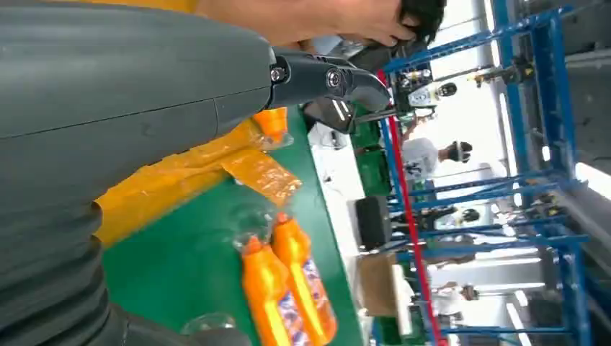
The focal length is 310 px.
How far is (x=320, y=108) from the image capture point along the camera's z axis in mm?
892

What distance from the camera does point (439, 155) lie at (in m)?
2.593
